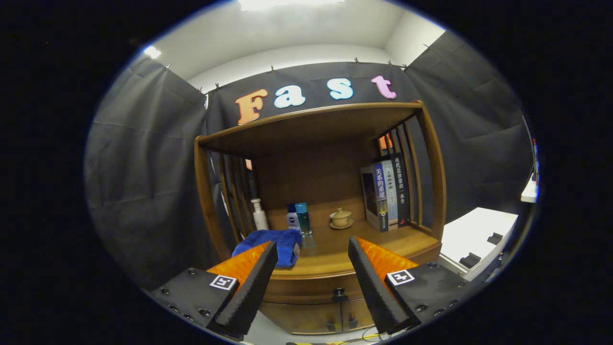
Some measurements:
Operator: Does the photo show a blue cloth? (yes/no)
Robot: yes
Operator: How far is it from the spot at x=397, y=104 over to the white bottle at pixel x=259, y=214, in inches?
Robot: about 22.7 inches
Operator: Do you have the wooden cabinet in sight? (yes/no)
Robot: yes
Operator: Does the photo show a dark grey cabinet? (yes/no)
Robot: no
